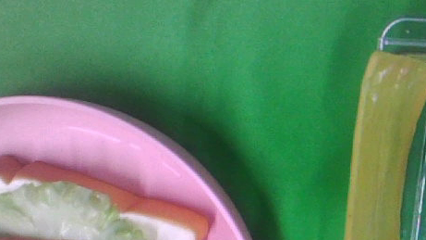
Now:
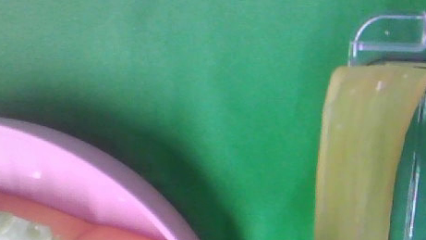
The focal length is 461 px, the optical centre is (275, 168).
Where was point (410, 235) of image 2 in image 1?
[420, 210]
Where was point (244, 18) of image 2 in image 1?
[282, 21]
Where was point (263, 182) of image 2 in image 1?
[293, 162]
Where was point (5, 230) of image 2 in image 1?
[69, 197]
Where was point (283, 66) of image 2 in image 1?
[314, 62]
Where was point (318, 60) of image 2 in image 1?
[344, 58]
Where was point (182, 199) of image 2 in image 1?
[221, 177]
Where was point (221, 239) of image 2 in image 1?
[253, 213]
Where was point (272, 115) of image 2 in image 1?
[303, 104]
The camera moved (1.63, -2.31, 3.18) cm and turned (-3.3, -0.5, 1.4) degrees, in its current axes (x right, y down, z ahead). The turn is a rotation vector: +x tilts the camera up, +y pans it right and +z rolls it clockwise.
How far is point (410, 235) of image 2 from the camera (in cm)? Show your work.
Same point in image 1: (420, 210)
Lens distortion: small
Without the rotation = (420, 210) rotated by (3.3, 0.5, -1.4) degrees = (425, 180)
Parallax in y = 180 - 235 = -55 px
Pixels from centre = 180 - 168 = 12 px
Depth = (focal length · move down - pixels from centre · move ahead) / parallax = (461 · (-2.31) - 12 · 3.18) / (-55) = (-1064.91 - 38.16) / (-55) = -1103.07 / (-55) = 20.1 cm
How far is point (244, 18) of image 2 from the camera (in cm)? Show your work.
Same point in image 1: (282, 21)
Lens distortion: small
Without the rotation = (282, 21) rotated by (3.3, 0.5, -1.4) degrees = (282, -9)
Parallax in x = 282 - 244 = 38 px
Pixels from centre = 282 - 275 = 7 px
Depth = (focal length · move right - pixels from centre · move ahead) / parallax = (461 · 1.63 - 7 · 3.18) / 38 = (751.43 - 22.26) / 38 = 729.17 / 38 = 19.2 cm
